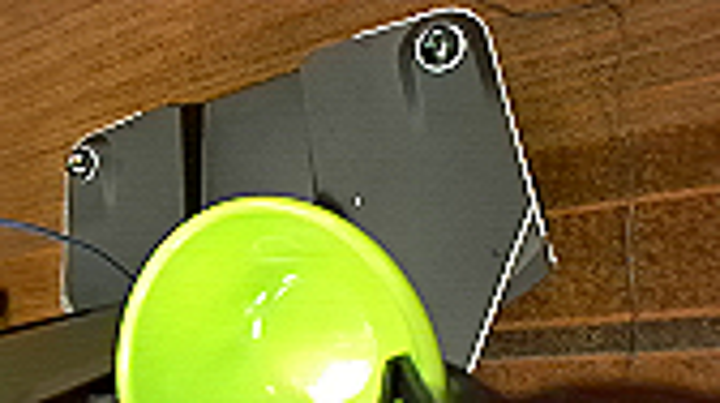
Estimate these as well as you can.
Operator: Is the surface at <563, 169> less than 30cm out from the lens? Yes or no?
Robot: No
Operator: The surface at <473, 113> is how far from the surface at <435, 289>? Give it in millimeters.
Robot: Looks like 190mm.
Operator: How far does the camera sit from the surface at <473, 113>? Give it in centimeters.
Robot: It's about 41.4cm away.
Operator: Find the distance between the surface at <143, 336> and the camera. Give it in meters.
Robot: The depth is 0.137m.
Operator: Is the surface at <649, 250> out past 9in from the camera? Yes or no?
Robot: Yes
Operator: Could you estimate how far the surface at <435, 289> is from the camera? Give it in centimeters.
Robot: Roughly 39.2cm from the viewpoint.
